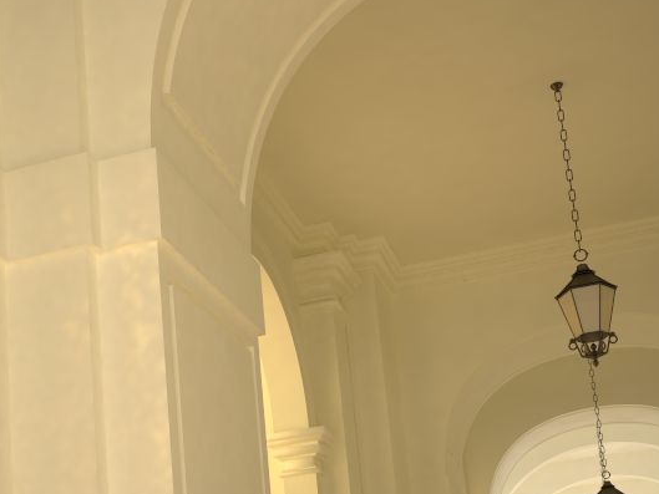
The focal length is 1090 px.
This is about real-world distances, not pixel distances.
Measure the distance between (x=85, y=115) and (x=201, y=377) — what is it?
1.30 metres

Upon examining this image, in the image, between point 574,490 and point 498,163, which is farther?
point 574,490

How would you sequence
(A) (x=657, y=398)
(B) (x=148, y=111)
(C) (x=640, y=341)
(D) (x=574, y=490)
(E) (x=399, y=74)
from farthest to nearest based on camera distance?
(D) (x=574, y=490) → (A) (x=657, y=398) → (C) (x=640, y=341) → (E) (x=399, y=74) → (B) (x=148, y=111)

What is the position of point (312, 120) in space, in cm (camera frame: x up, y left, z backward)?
(109, 17, -1021)

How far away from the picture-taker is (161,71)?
528cm

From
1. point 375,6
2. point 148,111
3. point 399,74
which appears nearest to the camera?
point 148,111

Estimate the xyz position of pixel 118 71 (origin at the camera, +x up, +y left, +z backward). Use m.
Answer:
(0.78, 0.97, -5.25)

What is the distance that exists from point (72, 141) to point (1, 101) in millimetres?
455

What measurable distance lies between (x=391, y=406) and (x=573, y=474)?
14437 mm

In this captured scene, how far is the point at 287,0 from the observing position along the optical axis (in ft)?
20.5

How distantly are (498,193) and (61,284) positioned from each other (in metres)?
7.79

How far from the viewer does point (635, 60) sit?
9.94m

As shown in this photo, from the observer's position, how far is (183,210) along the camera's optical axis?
521cm

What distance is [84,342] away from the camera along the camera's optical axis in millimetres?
4681

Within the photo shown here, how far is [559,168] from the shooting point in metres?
11.6

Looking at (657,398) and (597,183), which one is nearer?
(597,183)

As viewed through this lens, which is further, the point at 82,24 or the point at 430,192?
the point at 430,192

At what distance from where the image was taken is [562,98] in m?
10.4

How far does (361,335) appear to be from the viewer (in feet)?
41.1

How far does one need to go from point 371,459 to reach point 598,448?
1327cm

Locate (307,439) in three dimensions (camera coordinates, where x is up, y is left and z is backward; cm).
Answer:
(-192, 22, -1093)

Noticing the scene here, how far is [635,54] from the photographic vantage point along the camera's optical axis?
9.85m

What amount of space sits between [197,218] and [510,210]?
24.6 feet
